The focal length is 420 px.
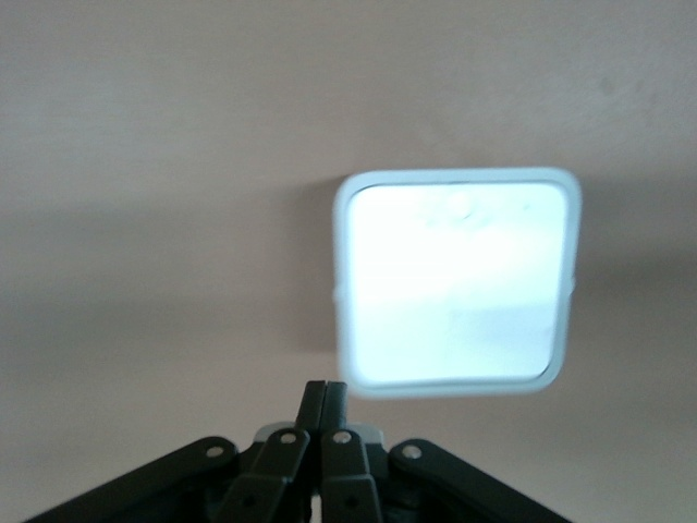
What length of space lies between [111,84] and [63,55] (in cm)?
4.0

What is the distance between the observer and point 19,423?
407mm

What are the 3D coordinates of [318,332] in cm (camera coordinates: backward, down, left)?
(-39.0, 6.1, 3.1)

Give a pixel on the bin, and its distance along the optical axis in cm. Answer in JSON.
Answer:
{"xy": [455, 279], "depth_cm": 26.2}

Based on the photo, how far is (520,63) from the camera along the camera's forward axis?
33.5 centimetres

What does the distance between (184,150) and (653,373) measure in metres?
0.48

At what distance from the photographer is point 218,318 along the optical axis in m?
0.39

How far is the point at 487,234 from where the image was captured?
25.7 centimetres

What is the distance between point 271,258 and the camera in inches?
14.63

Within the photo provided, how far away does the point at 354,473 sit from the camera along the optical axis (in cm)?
9.7

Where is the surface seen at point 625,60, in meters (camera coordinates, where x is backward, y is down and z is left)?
(-0.337, -0.165, -0.220)

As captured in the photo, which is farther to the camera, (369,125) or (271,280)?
(271,280)

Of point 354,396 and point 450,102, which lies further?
point 354,396

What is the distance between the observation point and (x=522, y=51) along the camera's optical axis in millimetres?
333

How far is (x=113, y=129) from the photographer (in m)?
0.34

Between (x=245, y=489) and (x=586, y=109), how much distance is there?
37.9cm

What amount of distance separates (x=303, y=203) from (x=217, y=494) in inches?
10.86

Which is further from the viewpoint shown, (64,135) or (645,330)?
(645,330)
